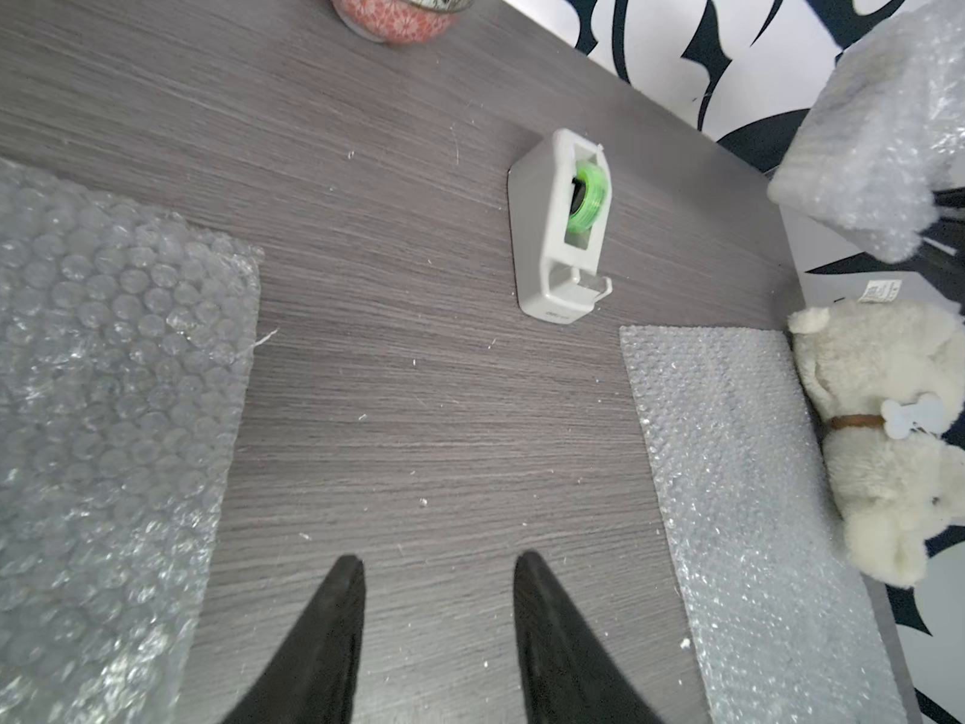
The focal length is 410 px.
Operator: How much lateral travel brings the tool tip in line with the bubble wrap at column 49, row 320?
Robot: Left by 141 mm.
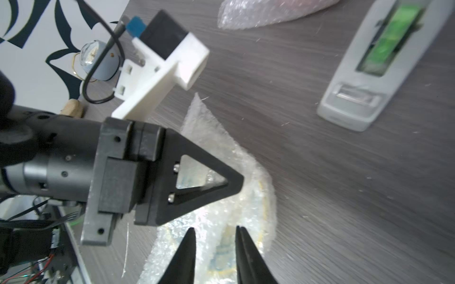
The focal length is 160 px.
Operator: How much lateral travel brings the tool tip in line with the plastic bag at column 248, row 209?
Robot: Right by 26 mm.
